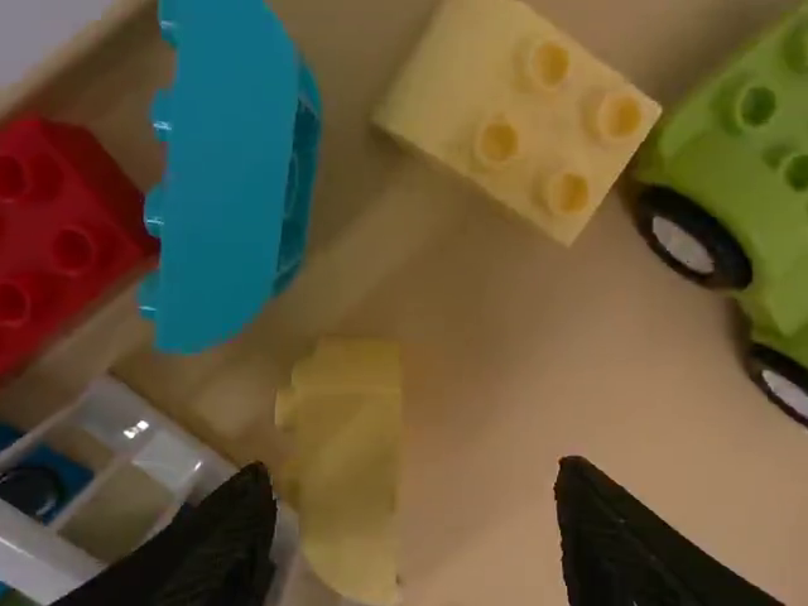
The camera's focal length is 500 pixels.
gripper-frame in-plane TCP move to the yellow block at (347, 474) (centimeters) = left: 1.4, up: 0.1
